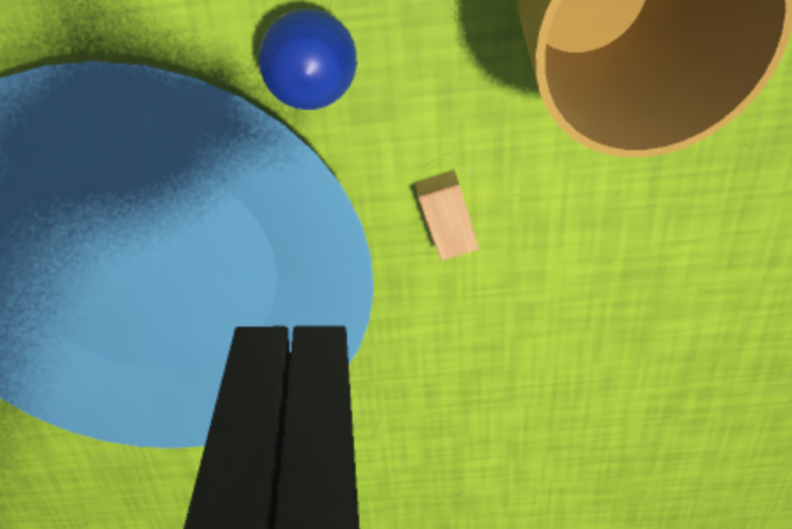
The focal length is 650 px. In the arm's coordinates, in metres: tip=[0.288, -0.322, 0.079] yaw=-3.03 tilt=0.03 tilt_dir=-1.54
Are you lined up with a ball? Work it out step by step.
Ball: pixel (307, 58)
Spot straight below the gripper: (317, 84)
Gap right in the picture ≈ -0.004 m
Gap up in the picture ≈ 0.011 m
Picture right, in the arm's axes = (cos(yaw), sin(yaw)) = (cos(-3.03), sin(-3.03)) = (-0.994, -0.111)
Picture up, in the arm's axes = (-sin(yaw), cos(yaw)) = (0.111, -0.994)
Move = gap right · picture right + gap up · picture up = -0.004 · (-0.994, -0.111) + 0.011 · (0.111, -0.994) = (0.005, -0.010) m
Goal = tip + move = (0.288, -0.322) + (0.005, -0.010) = (0.293, -0.332) m
Distance to move = √(0.005² + (-0.010)²) = 0.011 m
Lined up (within 0.02 m)? 0.011 < 0.02, so yes
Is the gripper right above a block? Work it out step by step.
Block: pixel (447, 215)
Spot straight below the gripper: (317, 84)
Gap right in the picture ≈ 0.063 m
Gap up in the picture ≈ -0.076 m
Picture right, in the arm's axes = (cos(yaw), sin(yaw)) = (cos(-3.03), sin(-3.03)) = (-0.994, -0.111)
Picture up, in the arm's axes = (-sin(yaw), cos(yaw)) = (0.111, -0.994)
Move = gap right · picture right + gap up · picture up = 0.063 · (-0.994, -0.111) + (-0.076) · (0.111, -0.994) = (-0.071, 0.069) m
Goal = tip + move = (0.288, -0.322) + (-0.071, 0.069) = (0.217, -0.253) m
Distance to move = √((-0.071)² + 0.069²) = 0.099 m
Lined up (within 0.02 m)? 0.099 ≥ 0.02, so no
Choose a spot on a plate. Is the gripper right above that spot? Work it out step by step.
Plate: pixel (119, 243)
Spot straight below the gripper: (317, 84)
Gap right in the picture ≈ -0.110 m
Gap up in the picture ≈ -0.101 m
Picture right, in the arm's axes = (cos(yaw), sin(yaw)) = (cos(-3.03), sin(-3.03)) = (-0.994, -0.111)
Picture up, in the arm's axes = (-sin(yaw), cos(yaw)) = (0.111, -0.994)
Move = gap right · picture right + gap up · picture up = -0.110 · (-0.994, -0.111) + (-0.101) · (0.111, -0.994) = (0.098, 0.113) m
Goal = tip + move = (0.288, -0.322) + (0.098, 0.113) = (0.386, -0.209) m
Distance to move = √(0.098² + 0.113²) = 0.150 m
Lined up (within 0.02 m)? 0.150 ≥ 0.02, so no
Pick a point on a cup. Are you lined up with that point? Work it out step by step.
Cup: pixel (655, 25)
Spot straight below the gripper: (317, 84)
Gap right in the picture ≈ 0.145 m
Gap up in the picture ≈ 0.018 m
Picture right, in the arm's axes = (cos(yaw), sin(yaw)) = (cos(-3.03), sin(-3.03)) = (-0.994, -0.111)
Picture up, in the arm's axes = (-sin(yaw), cos(yaw)) = (0.111, -0.994)
Move = gap right · picture right + gap up · picture up = 0.145 · (-0.994, -0.111) + 0.018 · (0.111, -0.994) = (-0.142, -0.034) m
Goal = tip + move = (0.288, -0.322) + (-0.142, -0.034) = (0.146, -0.356) m
Distance to move = √((-0.142)² + (-0.034)²) = 0.146 m
Lined up (within 0.02 m)? 0.146 ≥ 0.02, so no
